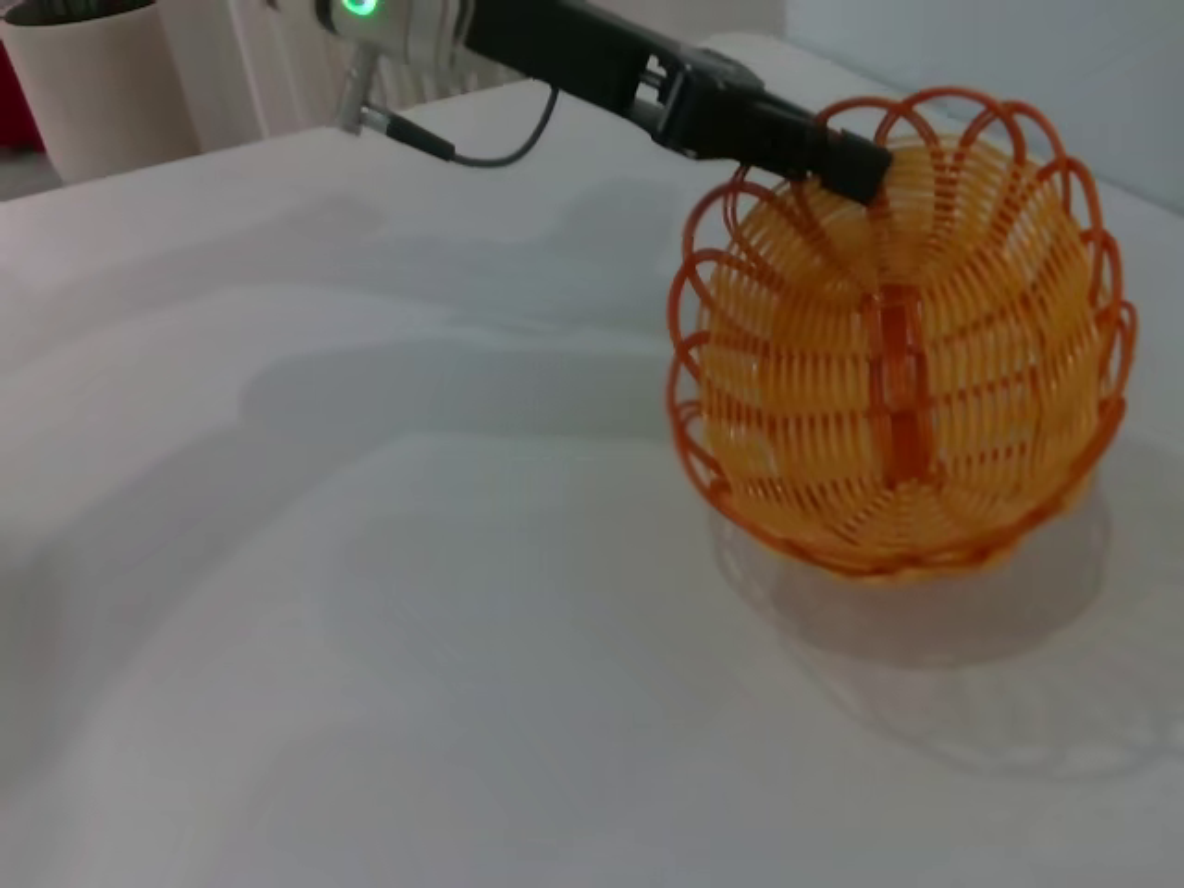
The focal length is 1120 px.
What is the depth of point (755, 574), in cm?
35.2
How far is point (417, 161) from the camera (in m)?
0.661
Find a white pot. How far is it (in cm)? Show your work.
Position in the image: (95, 84)
Endpoints: (28, 102), (172, 59)
Apparent span = sqrt((172 - 28)^2 + (102 - 59)^2) = 150 px
Actual span: about 21.0 cm
Depth = focal length * actual span / apparent span = 1120 * 21.0 / 150 = 156.8 cm
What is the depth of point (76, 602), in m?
0.373
